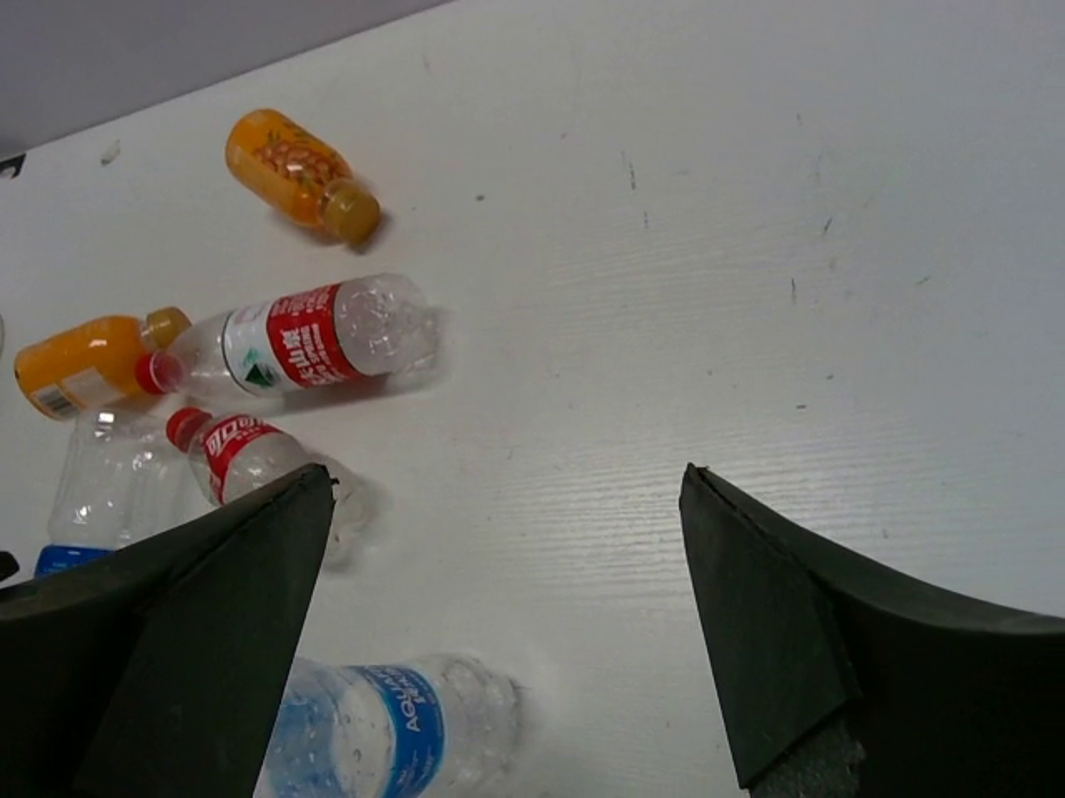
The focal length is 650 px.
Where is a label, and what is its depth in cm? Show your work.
Pixel: (278, 344)
Edges: (278, 300), (297, 387)
Span in pixels = sqrt((297 - 278)**2 + (387 - 300)**2) = 89 px
Real span ~ 5.8 cm
Distance from the camera = focal length * real span / span in pixels = 650 * 5.8 / 89 = 42.4 cm
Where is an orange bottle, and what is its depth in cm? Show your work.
Pixel: (79, 369)
Edges: (93, 321), (118, 399)
Span in pixels = sqrt((118 - 93)**2 + (399 - 321)**2) = 82 px
Real span ~ 6.1 cm
Distance from the camera = focal length * real span / span in pixels = 650 * 6.1 / 82 = 48.4 cm
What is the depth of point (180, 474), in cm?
48.7
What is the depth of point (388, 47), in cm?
56.6
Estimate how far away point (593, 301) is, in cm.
40.6
